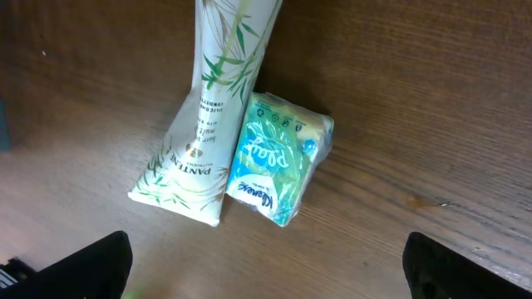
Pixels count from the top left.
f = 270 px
**Estimate how far from the lens the pale green packet at (x=283, y=146) is. Report lengths in cm. Use a full sentence.**
In this image, the depth of the pale green packet at (x=283, y=146) is roughly 15.7 centimetres.

**Grasp planning: width of the pale green packet at (x=283, y=146), in cm? Use a full sentence.**
The pale green packet at (x=283, y=146) is roughly 4.9 centimetres across.

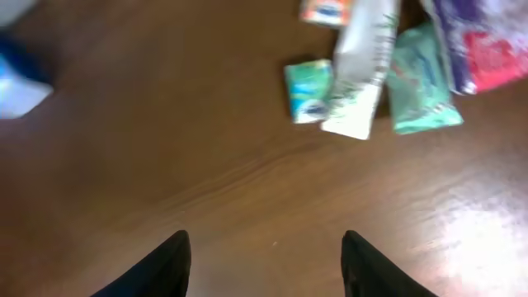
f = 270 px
**Estimate how far from the lens the white pouch at (x=365, y=44) is. Report lengths in cm. Use a full sentence.**
In this image, the depth of the white pouch at (x=365, y=44) is roughly 31.9 centimetres.

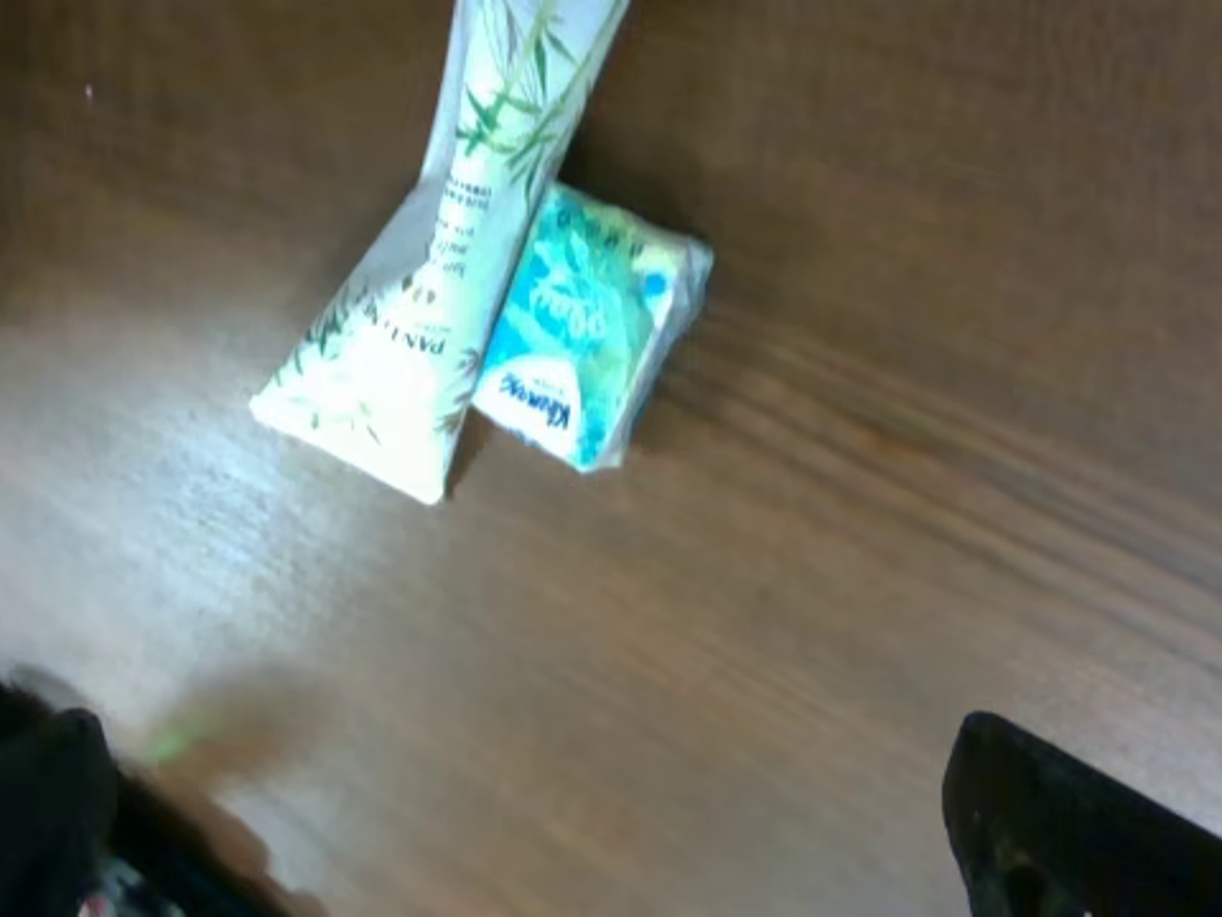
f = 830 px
**Estimate how far from the lens the white tube is. Report lengths in cm. Use a full sentence.**
In this image, the depth of the white tube is roughly 27.6 centimetres.

